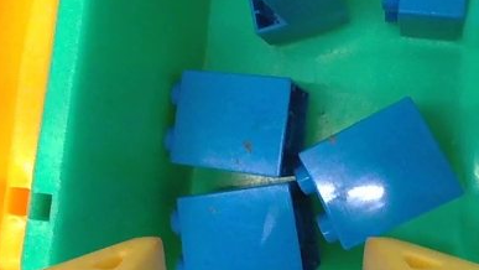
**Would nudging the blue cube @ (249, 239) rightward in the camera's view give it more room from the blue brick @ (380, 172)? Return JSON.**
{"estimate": "no"}

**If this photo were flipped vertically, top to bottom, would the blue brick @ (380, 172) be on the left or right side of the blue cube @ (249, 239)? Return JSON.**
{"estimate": "right"}

